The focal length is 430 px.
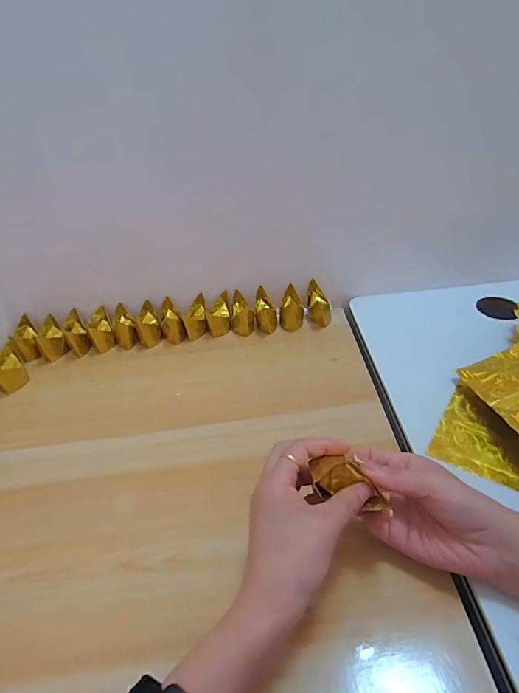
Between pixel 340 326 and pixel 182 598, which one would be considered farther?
pixel 340 326

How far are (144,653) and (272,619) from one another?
114 mm

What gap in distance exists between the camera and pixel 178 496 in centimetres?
38.5

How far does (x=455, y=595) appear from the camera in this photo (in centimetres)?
29.8

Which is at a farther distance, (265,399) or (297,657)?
(265,399)

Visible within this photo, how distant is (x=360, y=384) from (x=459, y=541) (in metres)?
0.22

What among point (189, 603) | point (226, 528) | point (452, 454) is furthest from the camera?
point (452, 454)

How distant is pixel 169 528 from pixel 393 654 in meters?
0.19

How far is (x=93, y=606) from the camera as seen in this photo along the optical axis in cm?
32.3

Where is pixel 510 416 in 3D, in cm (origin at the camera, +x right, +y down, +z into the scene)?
(23.2, 6.5, 37.7)

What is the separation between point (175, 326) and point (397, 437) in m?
0.32

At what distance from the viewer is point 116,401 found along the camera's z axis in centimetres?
52.5

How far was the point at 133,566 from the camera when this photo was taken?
1.128ft

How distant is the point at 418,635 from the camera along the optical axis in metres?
0.29

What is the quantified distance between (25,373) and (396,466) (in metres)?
0.47

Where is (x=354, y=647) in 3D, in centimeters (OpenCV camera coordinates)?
(6.6, 20.8, 28.7)

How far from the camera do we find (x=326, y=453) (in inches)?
12.25

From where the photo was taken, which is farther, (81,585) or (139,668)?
(81,585)

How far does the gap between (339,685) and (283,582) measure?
93 mm

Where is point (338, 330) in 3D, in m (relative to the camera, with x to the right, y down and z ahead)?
(0.110, -0.021, 0.578)

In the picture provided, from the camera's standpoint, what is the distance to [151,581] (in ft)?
1.08

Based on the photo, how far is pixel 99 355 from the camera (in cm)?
59.2

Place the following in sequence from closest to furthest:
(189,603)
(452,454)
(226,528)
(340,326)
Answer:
(189,603), (226,528), (452,454), (340,326)
